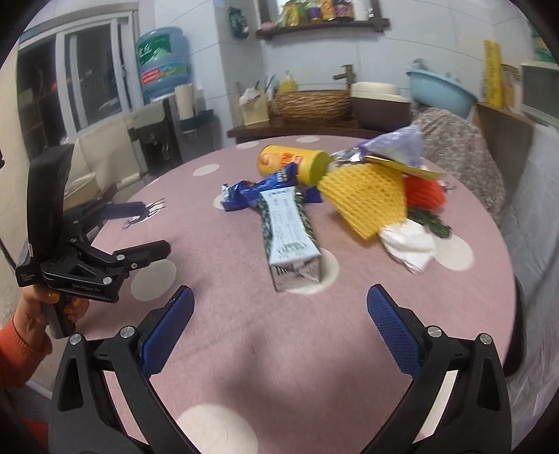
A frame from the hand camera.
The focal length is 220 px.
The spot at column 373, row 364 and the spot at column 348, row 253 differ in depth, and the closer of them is the spot at column 373, row 364.
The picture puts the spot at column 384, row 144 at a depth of 23.6 cm.
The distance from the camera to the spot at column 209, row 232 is 29.4 cm.
